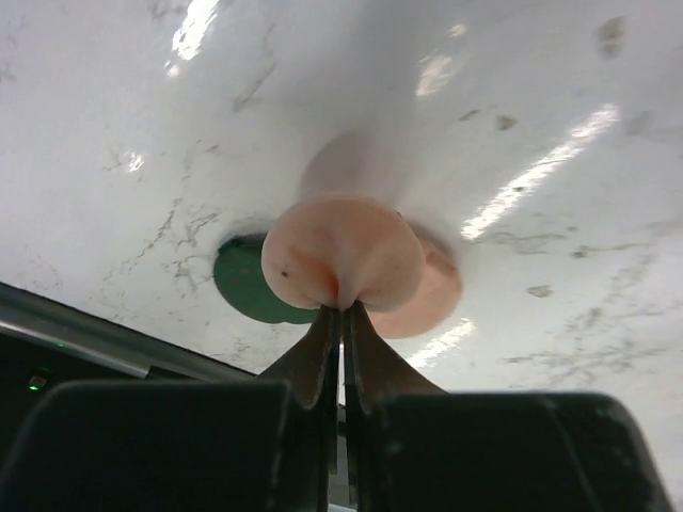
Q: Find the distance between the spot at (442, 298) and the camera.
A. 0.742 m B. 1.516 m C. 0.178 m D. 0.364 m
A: C. 0.178 m
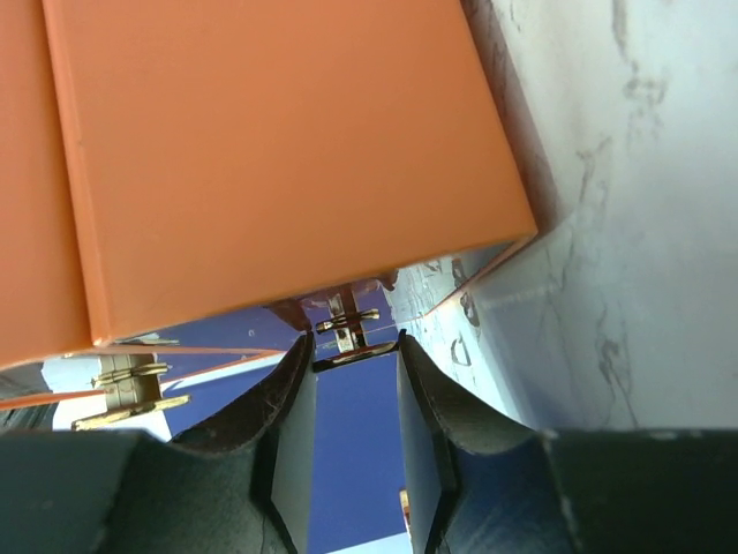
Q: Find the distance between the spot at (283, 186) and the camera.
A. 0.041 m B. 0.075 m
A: B. 0.075 m
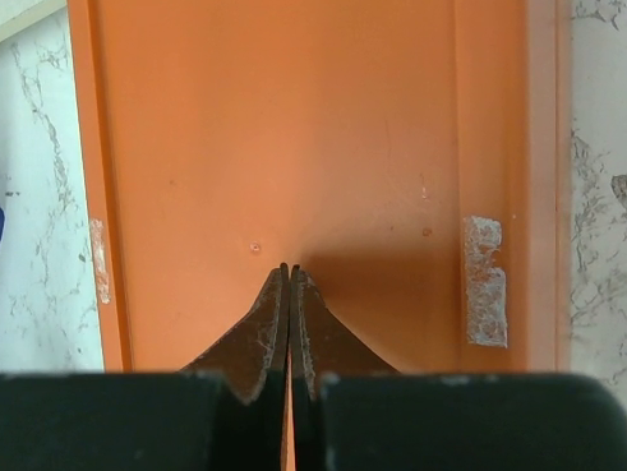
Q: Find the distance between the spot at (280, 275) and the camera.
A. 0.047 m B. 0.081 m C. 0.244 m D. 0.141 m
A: D. 0.141 m
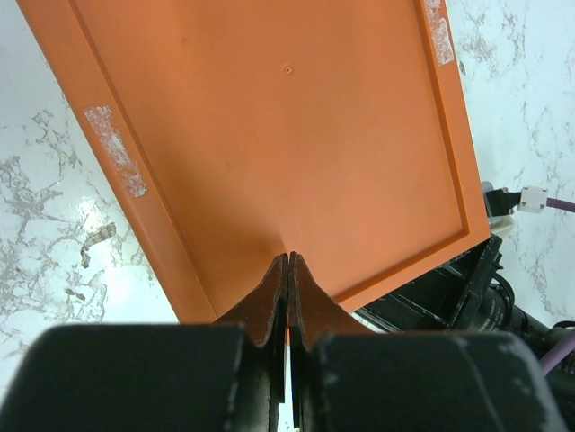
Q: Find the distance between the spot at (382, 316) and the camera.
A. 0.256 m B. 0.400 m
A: A. 0.256 m
